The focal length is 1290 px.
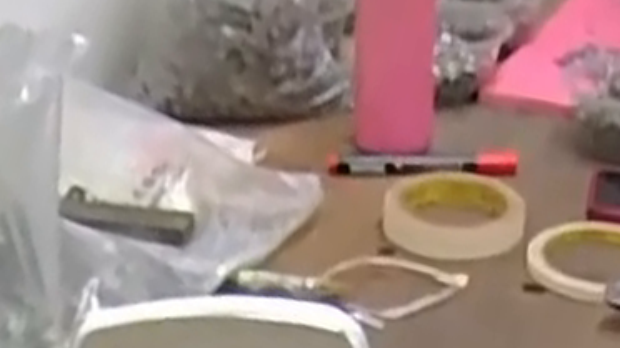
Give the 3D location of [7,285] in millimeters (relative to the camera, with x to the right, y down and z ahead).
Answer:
(-165, 61, 711)

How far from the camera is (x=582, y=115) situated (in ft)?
3.292

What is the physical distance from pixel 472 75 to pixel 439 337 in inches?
15.47

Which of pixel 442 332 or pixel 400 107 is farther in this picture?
pixel 400 107

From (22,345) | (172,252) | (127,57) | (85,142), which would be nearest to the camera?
(22,345)

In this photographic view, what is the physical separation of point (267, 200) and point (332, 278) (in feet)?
0.324

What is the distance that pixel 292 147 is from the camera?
103.3 centimetres

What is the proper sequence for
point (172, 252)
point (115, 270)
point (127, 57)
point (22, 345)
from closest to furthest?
point (22, 345), point (115, 270), point (172, 252), point (127, 57)

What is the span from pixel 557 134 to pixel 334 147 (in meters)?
0.179

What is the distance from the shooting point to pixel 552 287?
0.817 metres

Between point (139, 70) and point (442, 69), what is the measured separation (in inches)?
10.20

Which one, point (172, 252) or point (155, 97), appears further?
point (155, 97)

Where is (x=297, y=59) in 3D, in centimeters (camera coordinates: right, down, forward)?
(-1.0, -9.4, 105.3)

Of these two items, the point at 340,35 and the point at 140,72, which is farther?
the point at 340,35

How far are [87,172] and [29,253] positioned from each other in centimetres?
24.6

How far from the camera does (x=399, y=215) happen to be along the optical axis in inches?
34.90

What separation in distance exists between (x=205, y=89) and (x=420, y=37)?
0.213 metres

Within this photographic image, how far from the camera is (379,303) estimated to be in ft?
2.638

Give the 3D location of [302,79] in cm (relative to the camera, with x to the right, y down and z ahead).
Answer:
(-0.6, -7.8, 105.7)

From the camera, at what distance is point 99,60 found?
3.535 ft

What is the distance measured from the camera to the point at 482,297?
0.814 meters

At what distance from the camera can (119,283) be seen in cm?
73.2

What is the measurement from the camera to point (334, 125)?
1.065 m
